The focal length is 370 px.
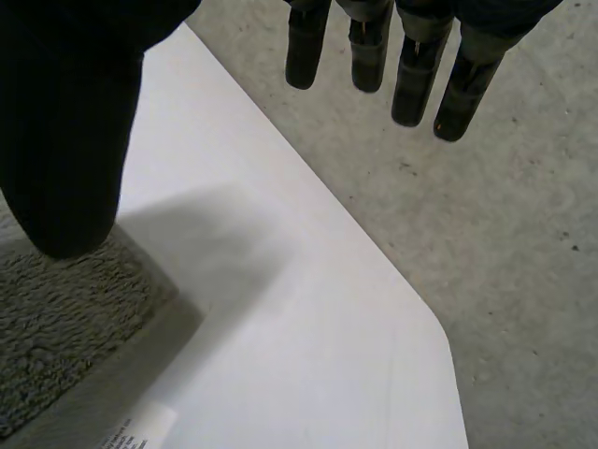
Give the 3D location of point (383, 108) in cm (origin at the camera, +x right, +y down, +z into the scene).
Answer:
(12.1, -15.7, 50.8)

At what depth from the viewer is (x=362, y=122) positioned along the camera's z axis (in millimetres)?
522

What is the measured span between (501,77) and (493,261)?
0.25 meters

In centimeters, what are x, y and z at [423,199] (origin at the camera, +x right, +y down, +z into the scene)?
(18.4, -3.1, 52.9)

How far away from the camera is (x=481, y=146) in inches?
19.21

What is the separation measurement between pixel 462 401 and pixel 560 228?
322 millimetres

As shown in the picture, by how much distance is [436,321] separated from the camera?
1.826ft

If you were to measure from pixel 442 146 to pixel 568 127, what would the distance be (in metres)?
0.15

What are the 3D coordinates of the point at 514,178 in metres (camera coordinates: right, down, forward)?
(0.292, -0.058, 0.488)

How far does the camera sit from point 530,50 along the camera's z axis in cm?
44.3

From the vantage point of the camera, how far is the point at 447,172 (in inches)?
20.07

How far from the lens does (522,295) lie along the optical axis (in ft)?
1.74

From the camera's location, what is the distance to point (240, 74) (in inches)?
21.52

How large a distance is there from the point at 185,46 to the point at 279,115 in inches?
6.19

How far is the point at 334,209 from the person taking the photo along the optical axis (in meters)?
0.53

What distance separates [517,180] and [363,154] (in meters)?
0.21

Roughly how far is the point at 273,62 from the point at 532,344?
22.31 inches

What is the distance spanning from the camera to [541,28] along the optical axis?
0.43 metres
